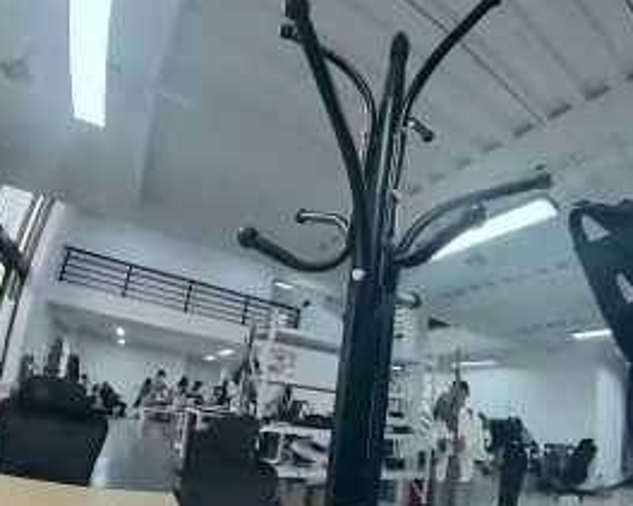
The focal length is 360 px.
Question: I want to know how far the spot at (291,495) is from the camera.
A) 146cm
B) 264cm
Answer: B

Question: Would the spot at (97,339) be farther from the viewpoint than the spot at (418,456)?
A) No
B) Yes
Answer: B

Question: How do the spot at (401,22) and the spot at (291,231) compare, which is closer to the camera?
A) the spot at (401,22)
B) the spot at (291,231)
Answer: A

Question: Please estimate how far the spot at (401,22) lies from the spot at (291,231).
A) 777cm
B) 518cm
C) 346cm
D) 231cm
Answer: D

